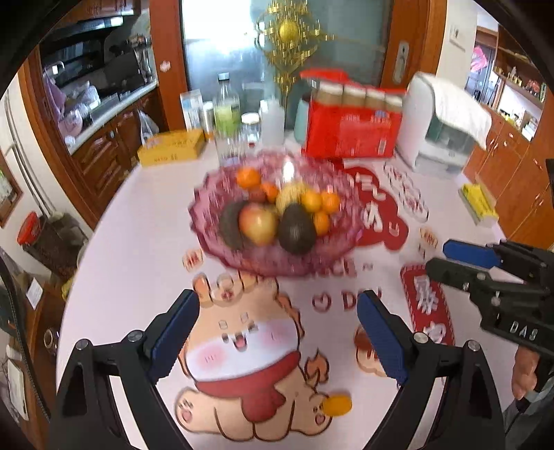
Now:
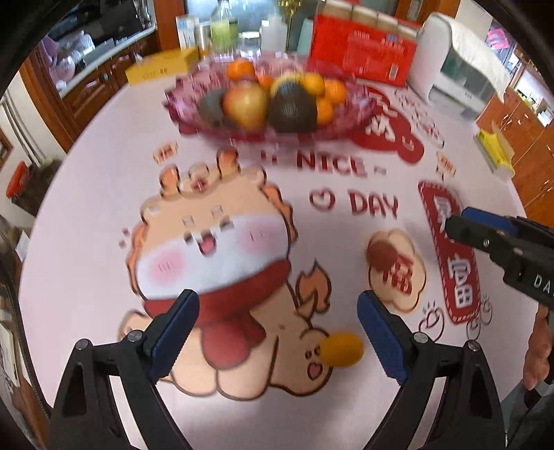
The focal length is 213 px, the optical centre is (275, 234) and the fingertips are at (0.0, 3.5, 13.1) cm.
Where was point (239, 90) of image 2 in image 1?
[252, 213]
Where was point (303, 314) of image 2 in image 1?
[310, 385]
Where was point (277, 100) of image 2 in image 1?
[284, 222]
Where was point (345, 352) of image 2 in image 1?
[340, 406]
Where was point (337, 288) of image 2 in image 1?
[334, 366]
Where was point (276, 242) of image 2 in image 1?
[289, 339]
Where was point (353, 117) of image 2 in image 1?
[346, 229]
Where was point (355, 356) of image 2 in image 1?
[347, 408]
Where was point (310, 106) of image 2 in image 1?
[310, 226]
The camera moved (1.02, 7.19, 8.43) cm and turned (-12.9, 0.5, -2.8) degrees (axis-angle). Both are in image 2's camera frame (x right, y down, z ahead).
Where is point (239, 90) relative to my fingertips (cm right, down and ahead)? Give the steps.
In image 1: (252, 213)
Lens distortion: too large to triangulate
Depth by eye ≈ 20.7 cm
Right of the camera ≈ -4.2 cm
Down from the camera ≈ -17.0 cm
Offset = (right, down, depth) - fingertips = (-4.2, -17.0, 20.7) - (0.0, 3.5, 13.1) = (-4.2, -20.5, 7.6) cm
Between the fingers? no
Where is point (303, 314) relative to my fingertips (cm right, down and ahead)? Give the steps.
In image 1: (310, 385)
Lens distortion: too large to triangulate
Depth by eye ≈ 17.7 cm
Right of the camera ≈ 2.4 cm
Down from the camera ≈ 7.0 cm
Offset = (right, down, depth) - fingertips = (2.4, 7.0, 17.7) - (0.0, 3.5, 13.1) = (2.4, 3.5, 4.6) cm
Between the fingers? no
